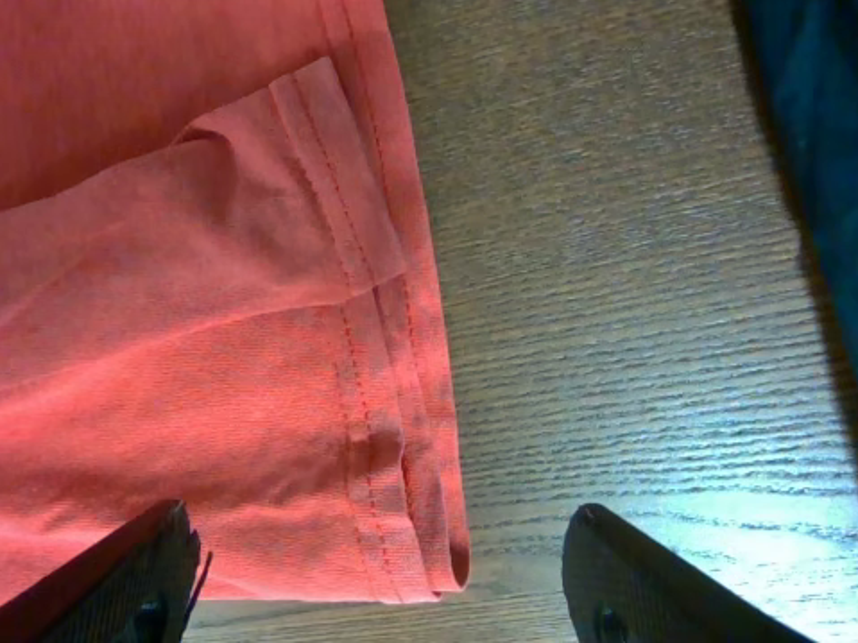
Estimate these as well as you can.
Q1. What forward distance along the gripper's pointing direction separates the fingertips from the stitched hem near 377,353? Reply in plain English.
A1. Along the gripper's pointing direction, the stitched hem near 377,353 lies ahead of the fingertips by 58 millimeters.

Q2. Work out how much the end effector should move sideways and vertically to point at the stitched hem near 377,353. Reply in plain English.
A2. Aligning the claw with the stitched hem near 377,353 in the gripper's frame takes 1 millimeter to the left and 2 millimeters up.

